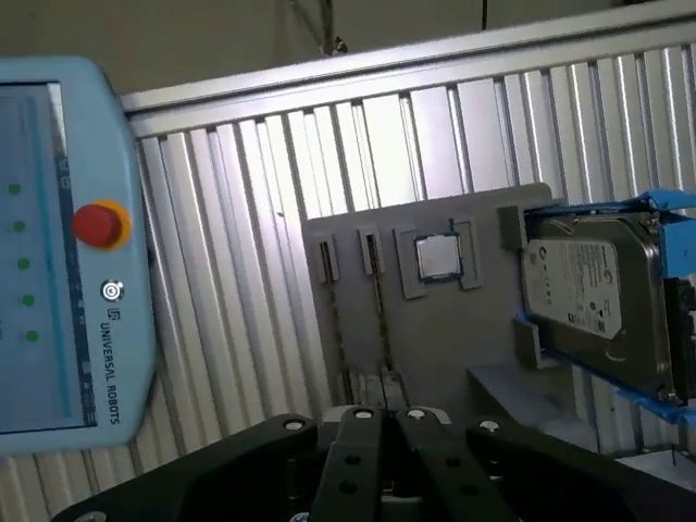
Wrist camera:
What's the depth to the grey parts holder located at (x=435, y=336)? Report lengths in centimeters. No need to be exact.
Depth: 36 centimeters.

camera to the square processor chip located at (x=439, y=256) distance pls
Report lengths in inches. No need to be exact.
I'd say 13 inches.

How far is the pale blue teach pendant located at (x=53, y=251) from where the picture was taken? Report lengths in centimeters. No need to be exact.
The pale blue teach pendant located at (x=53, y=251) sits about 32 centimeters away.

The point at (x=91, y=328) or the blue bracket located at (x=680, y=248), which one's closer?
The blue bracket located at (x=680, y=248) is closer.

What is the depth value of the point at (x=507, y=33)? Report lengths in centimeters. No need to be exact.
Estimated at 34 centimeters.

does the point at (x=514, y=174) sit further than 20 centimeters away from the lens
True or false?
true

